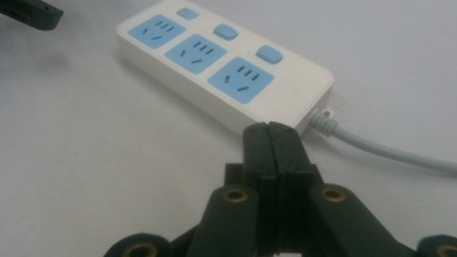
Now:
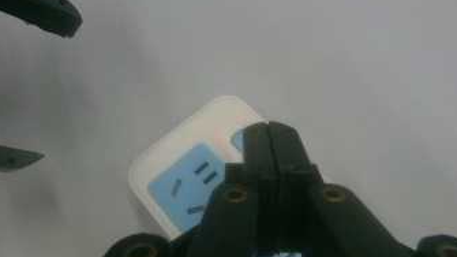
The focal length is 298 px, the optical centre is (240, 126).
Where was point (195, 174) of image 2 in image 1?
[155, 26]
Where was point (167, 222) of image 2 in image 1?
[140, 44]
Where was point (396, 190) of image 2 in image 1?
[286, 46]
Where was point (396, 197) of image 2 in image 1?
[286, 48]
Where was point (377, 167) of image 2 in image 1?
[274, 37]
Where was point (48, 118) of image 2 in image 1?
[57, 31]
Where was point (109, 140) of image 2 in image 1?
[100, 38]
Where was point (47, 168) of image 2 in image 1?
[59, 53]
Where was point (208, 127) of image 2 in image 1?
[162, 8]
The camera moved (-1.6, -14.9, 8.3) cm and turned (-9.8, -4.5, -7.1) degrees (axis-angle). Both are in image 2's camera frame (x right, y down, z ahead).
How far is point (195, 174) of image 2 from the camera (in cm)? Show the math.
In image 1: (155, 26)
Lens distortion: small
Without the rotation = (155, 26) rotated by (9.8, 4.5, 7.1) degrees = (191, -41)
Disparity in y = -41 − 174 = -215 px
Pixels from centre = -41 − 126 = -167 px
Depth = (focal length × move down − pixels from centre × move ahead) ÷ disparity = (298 × (-14.9) − (-167) × 8.3) ÷ (-215) = (-4440.2 − (-1386.1)) ÷ (-215) = -3054.1 ÷ (-215) = 14.2 cm
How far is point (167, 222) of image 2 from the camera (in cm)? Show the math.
In image 1: (140, 44)
Lens distortion: small
Without the rotation = (140, 44) rotated by (9.8, 4.5, 7.1) degrees = (174, -23)
Disparity in y = -23 − 222 = -245 px
Pixels from centre = -23 − 126 = -149 px
Depth = (focal length × move down − pixels from centre × move ahead) ÷ disparity = (298 × (-14.9) − (-149) × 8.3) ÷ (-245) = (-4440.2 − (-1236.7)) ÷ (-245) = -3203.5 ÷ (-245) = 13.1 cm
